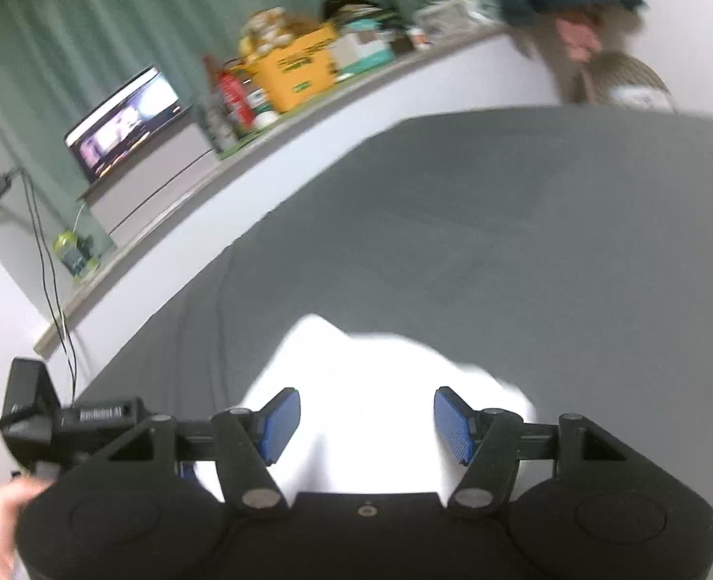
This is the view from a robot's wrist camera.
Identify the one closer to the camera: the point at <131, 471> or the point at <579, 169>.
The point at <131, 471> is closer to the camera.
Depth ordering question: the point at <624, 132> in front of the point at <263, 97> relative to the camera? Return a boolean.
True
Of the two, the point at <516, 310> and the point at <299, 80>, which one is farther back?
The point at <299, 80> is the more distant one.
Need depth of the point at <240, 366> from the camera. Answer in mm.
Close to 383 millimetres.
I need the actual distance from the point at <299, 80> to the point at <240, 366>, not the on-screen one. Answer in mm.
~1021 millimetres
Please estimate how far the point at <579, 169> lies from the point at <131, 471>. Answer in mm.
Roughly 472 millimetres.
